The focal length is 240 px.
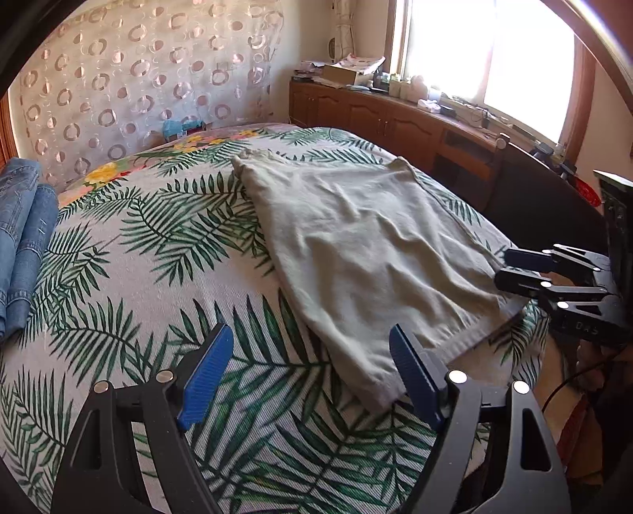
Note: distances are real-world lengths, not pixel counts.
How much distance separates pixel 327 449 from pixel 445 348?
0.09m

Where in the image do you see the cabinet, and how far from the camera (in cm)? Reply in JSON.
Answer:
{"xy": [396, 119], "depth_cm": 112.5}

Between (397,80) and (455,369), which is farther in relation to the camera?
(397,80)

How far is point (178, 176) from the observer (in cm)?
26.8

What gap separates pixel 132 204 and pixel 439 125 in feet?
4.18

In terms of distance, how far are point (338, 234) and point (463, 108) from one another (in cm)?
151.7

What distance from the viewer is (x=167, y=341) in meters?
0.13

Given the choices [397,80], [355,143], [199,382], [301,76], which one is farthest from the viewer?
[301,76]

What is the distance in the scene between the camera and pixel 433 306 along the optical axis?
5.84 inches

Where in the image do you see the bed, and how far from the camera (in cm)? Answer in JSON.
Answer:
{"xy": [131, 285], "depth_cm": 15.4}

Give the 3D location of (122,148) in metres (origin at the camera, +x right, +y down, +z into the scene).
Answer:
(-1.408, -0.886, 1.263)

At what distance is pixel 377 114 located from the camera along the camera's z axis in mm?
1207

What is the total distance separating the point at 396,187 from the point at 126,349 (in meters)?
0.30

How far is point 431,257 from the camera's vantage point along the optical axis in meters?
0.17

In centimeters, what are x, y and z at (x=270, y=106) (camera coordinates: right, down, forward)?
(-34.2, -134.8, 172.8)

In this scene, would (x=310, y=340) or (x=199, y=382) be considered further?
(x=310, y=340)

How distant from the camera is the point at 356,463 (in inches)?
3.65

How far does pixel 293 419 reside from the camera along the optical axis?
0.358 feet

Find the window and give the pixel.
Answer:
(487, 59)

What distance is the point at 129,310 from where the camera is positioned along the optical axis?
0.14 meters

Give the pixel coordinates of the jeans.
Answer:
(24, 237)
